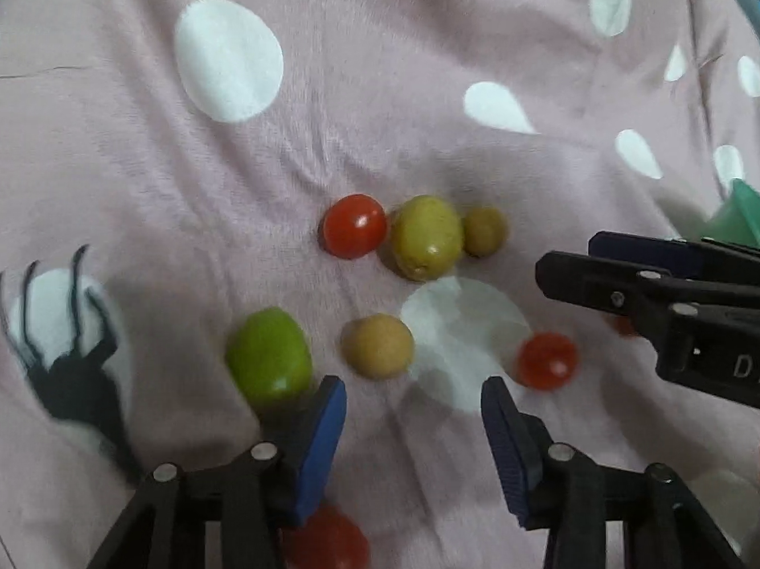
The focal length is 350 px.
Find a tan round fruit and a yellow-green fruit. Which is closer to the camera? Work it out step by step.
Tan round fruit: at (486, 229), depth ≈ 17.9 cm
Yellow-green fruit: at (425, 239), depth ≈ 15.6 cm
Comparison: 15.6 < 17.9
Closer: yellow-green fruit
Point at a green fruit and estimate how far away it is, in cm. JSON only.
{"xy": [268, 355], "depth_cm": 11.5}
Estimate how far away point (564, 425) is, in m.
0.148
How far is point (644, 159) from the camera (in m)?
0.315
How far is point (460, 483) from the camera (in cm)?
12.8
